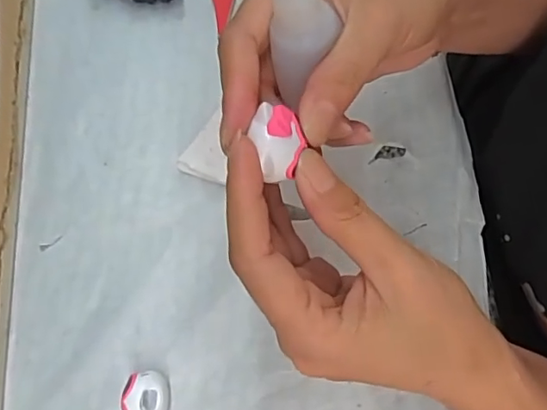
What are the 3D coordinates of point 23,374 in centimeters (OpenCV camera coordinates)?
(-12.8, 8.6, 28.7)

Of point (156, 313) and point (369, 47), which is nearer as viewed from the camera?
point (369, 47)

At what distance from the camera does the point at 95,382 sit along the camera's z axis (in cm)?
28.3

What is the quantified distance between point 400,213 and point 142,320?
0.150 metres

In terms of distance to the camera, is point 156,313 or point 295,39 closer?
point 295,39

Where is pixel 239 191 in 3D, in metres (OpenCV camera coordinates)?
(-0.011, -0.005, 0.170)

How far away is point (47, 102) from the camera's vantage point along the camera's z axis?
323mm

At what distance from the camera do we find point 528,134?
0.273 m

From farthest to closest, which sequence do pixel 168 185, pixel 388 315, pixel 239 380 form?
1. pixel 168 185
2. pixel 239 380
3. pixel 388 315

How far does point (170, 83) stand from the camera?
321 mm

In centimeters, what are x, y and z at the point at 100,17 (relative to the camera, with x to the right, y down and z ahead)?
(-10.8, -11.9, 33.3)

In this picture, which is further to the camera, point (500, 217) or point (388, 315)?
point (500, 217)

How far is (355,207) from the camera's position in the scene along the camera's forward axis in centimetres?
17.8

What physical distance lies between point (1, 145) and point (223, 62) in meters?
0.179

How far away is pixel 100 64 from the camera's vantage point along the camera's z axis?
1.065 feet

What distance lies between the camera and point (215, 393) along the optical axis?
277mm

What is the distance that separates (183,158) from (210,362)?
0.361ft

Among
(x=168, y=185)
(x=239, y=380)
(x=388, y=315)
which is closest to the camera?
(x=388, y=315)

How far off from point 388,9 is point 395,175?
12.5 cm

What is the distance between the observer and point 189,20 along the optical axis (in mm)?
331

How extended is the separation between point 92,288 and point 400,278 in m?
0.182

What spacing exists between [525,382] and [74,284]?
224mm

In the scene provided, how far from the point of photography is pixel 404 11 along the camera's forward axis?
0.627 ft
